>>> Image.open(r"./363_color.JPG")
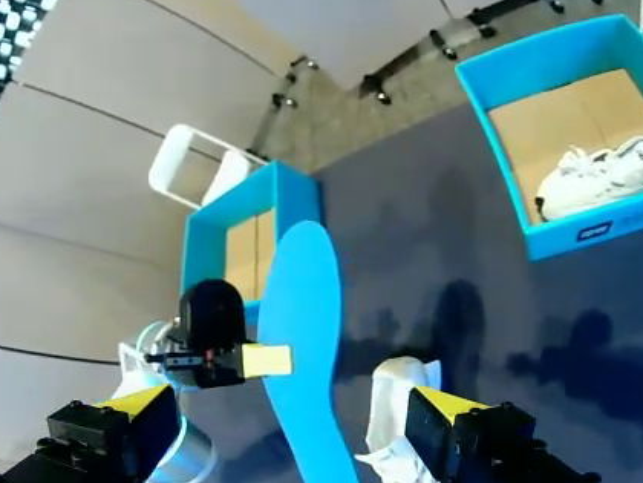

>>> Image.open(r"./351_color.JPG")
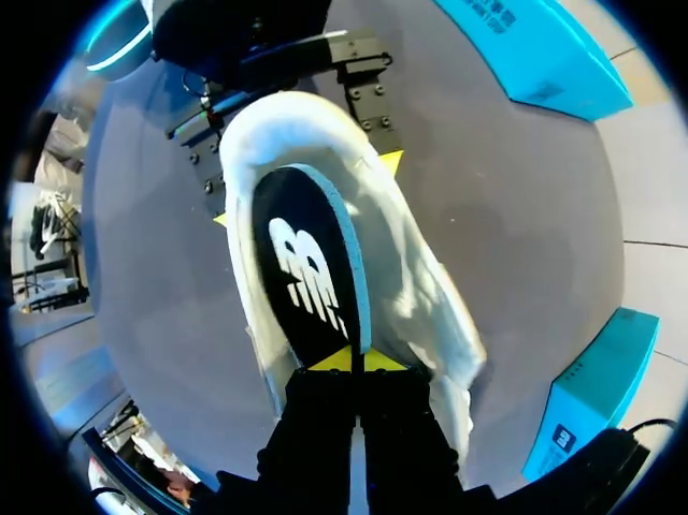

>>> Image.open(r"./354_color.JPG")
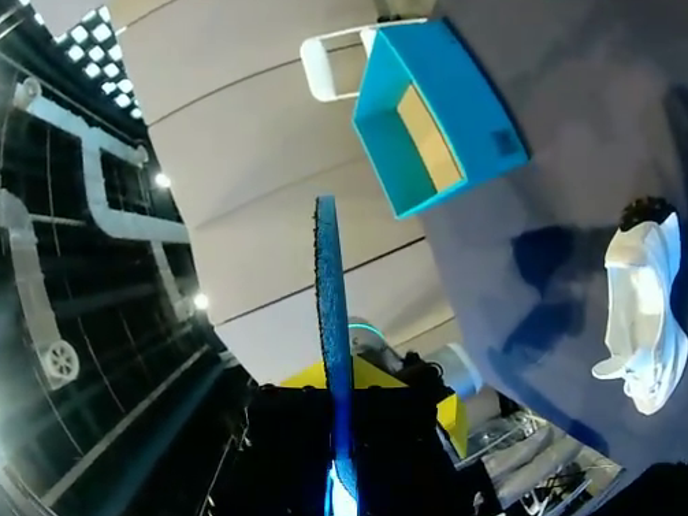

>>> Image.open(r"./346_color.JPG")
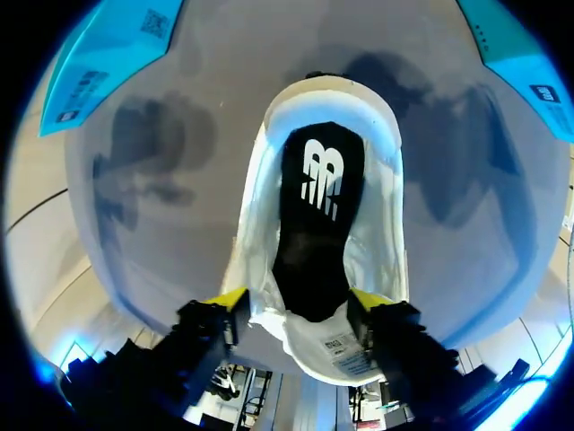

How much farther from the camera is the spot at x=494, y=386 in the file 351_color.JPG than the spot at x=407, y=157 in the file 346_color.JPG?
5cm.

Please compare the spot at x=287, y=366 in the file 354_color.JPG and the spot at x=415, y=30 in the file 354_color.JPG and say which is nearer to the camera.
The spot at x=415, y=30 in the file 354_color.JPG.

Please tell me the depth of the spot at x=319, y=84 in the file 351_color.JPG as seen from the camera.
About 16cm.

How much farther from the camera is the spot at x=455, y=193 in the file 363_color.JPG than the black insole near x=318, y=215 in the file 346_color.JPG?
40cm.

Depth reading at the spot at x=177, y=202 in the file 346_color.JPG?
About 20cm.

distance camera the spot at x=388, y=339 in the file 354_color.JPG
About 202cm.

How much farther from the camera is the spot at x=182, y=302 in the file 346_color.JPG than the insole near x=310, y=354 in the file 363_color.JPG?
6cm.

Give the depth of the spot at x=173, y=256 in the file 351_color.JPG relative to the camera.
About 16cm.

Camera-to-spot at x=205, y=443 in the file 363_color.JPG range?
About 38cm.

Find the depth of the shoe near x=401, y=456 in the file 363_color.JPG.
About 35cm.

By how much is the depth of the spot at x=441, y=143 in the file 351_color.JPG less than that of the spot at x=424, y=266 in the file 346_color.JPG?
3cm.

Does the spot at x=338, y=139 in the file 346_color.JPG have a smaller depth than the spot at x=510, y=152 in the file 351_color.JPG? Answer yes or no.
Yes.

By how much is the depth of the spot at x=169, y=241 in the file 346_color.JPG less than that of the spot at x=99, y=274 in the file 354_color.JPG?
339cm.

